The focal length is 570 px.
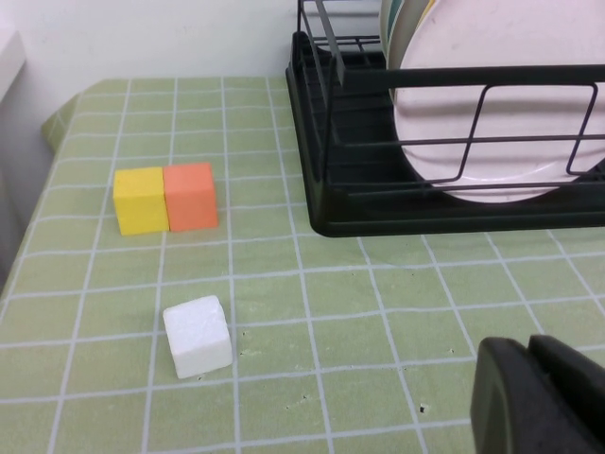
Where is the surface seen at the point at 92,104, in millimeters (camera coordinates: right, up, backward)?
(-221, 140, -615)

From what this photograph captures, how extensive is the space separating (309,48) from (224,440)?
0.47m

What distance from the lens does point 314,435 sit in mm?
318

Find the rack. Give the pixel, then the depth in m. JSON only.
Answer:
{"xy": [350, 189], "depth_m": 0.436}

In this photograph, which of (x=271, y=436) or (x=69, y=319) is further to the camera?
(x=69, y=319)

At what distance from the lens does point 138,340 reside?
14.48 inches

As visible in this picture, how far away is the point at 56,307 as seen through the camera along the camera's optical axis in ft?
1.27

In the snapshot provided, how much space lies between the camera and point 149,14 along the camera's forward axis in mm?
630

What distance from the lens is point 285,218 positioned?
1.527ft

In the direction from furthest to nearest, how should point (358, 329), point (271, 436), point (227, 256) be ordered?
point (227, 256) → point (358, 329) → point (271, 436)

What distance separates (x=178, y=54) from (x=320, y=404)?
0.47m

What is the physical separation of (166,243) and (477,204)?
9.62 inches

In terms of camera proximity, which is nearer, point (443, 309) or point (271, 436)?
point (271, 436)

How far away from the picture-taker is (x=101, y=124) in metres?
0.58

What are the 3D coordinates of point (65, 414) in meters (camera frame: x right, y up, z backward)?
(-0.132, -0.102, -0.326)

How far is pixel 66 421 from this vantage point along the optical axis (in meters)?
0.32

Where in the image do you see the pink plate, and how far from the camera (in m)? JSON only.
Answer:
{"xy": [501, 105], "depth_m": 0.434}

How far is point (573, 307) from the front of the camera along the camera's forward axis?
39.5 centimetres

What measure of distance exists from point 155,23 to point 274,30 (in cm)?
13.3
